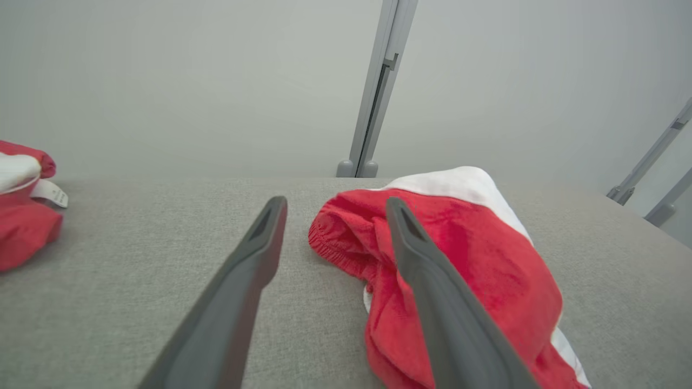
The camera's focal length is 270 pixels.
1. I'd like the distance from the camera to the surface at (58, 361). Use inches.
6 in
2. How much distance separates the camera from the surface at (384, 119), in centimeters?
64 cm
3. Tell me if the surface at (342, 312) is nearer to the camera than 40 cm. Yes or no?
Yes
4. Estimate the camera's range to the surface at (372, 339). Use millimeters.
150 mm
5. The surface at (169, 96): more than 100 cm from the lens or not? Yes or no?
No
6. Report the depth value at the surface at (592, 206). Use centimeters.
44 cm
